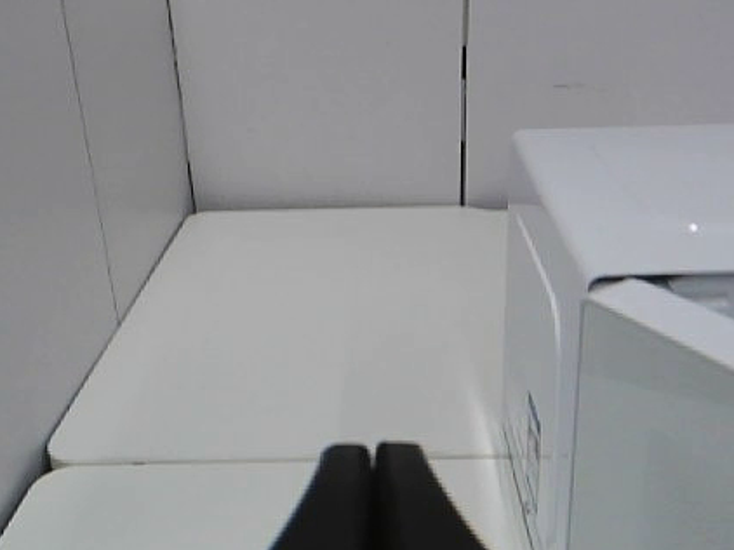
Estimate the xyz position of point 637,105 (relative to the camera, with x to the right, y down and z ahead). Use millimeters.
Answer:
(333, -209, 1064)

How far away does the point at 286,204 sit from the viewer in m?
1.174

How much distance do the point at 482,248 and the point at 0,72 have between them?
58.6cm

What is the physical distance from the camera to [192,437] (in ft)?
2.357

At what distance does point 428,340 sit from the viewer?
0.847 m

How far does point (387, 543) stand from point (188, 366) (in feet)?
2.476

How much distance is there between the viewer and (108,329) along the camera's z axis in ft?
2.833

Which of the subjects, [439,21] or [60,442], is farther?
[439,21]

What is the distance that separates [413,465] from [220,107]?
3.477 ft

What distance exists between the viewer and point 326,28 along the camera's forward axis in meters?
1.056

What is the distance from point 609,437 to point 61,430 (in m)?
0.511

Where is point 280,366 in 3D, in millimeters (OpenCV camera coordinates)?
(-82, 87, 816)

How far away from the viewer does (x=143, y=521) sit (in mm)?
627

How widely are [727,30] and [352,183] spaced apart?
1.616 feet

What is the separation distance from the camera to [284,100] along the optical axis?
1.107m

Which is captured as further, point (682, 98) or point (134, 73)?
point (682, 98)

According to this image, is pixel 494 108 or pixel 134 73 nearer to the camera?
pixel 134 73

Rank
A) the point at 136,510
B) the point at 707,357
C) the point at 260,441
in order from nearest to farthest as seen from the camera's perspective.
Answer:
the point at 707,357, the point at 136,510, the point at 260,441

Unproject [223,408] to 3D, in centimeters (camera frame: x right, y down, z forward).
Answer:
(-12.7, 11.8, 75.7)

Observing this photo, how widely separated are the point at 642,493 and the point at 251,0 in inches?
32.92

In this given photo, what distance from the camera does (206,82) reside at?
1.105 m

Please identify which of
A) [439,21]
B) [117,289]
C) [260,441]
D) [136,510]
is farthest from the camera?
[439,21]

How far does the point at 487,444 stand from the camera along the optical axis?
0.689 meters
